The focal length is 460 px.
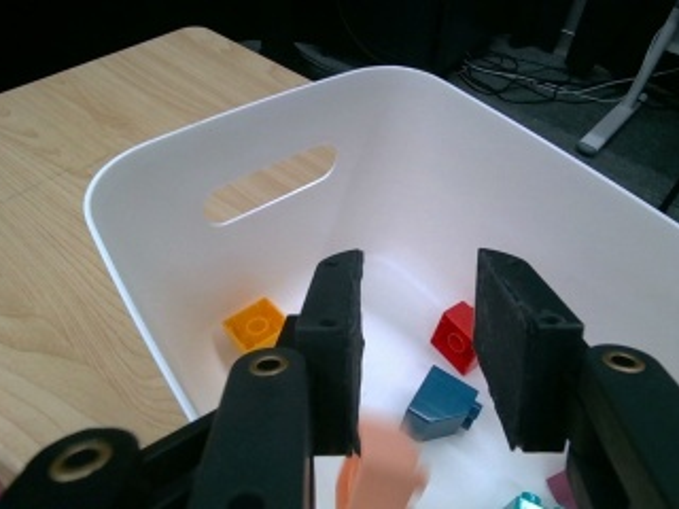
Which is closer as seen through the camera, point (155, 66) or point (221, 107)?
point (221, 107)

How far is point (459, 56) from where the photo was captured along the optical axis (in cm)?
167.9

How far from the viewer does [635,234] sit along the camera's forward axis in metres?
0.18

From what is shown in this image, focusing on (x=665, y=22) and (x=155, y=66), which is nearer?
(x=155, y=66)

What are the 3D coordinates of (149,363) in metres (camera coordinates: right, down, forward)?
(-0.116, 0.068, 0.294)

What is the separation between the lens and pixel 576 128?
5.082 feet

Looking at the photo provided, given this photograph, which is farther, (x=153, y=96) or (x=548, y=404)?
(x=153, y=96)

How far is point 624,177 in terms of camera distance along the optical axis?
1385mm

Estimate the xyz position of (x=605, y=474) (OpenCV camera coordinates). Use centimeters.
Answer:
(3.8, 3.2, 6.3)

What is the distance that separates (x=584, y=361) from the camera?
0.218ft

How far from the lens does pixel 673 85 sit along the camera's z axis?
159.5 centimetres

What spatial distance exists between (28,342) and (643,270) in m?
0.35

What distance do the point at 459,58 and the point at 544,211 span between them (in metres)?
1.68

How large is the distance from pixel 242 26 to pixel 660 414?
155.4cm

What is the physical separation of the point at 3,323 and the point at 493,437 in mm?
314

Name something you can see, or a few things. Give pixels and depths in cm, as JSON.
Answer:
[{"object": "white bin", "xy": [569, 213], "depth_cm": 20.4}]

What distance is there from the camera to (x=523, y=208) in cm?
22.5

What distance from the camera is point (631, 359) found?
0.07 metres
